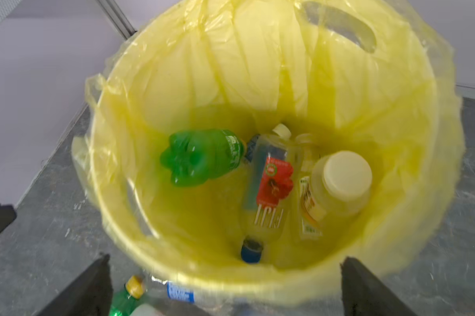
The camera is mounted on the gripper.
> If your gaze crosses the photo side to side and lands on the cream-capped bottle at [341, 180] earlier than the green bottle at [198, 156], which edge is it heading toward, right or left?
Left.
> Horizontally in the camera view, the space between the green bottle at [198, 156] and the cream-capped bottle at [341, 180] lies on which side of the green bottle at [198, 156], left or right?
Right.
